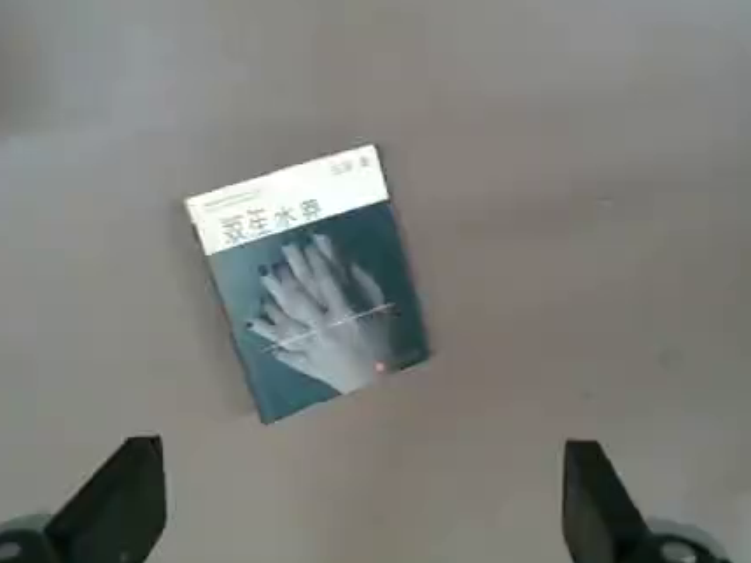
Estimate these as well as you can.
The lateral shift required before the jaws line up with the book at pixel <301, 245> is 8.7 centimetres to the left.
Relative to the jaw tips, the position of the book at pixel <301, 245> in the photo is higher.
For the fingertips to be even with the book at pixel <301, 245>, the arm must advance 43.2 centimetres.
